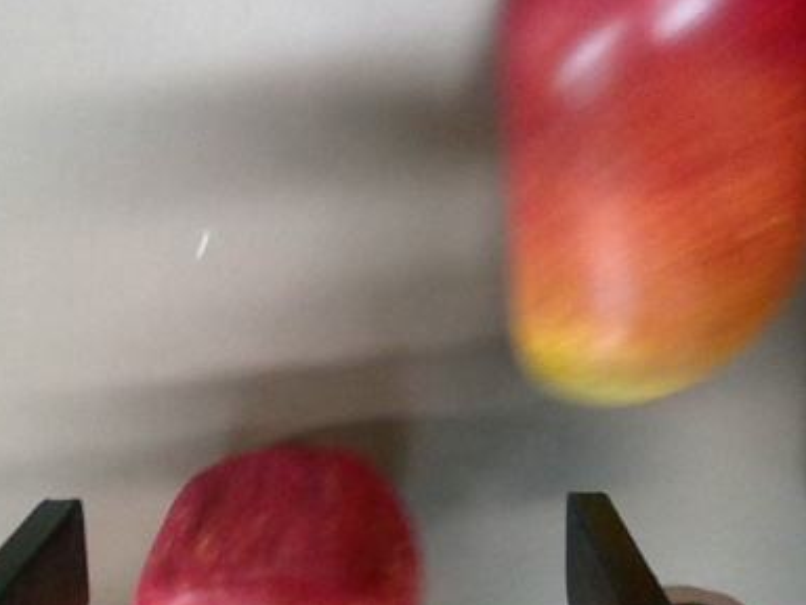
To swap the places of the mango and the apple, which way in the image must the mango move, right or left?

left

If a cover slid in from the right edge of the image, would the apple be hidden after or before the mango?

after

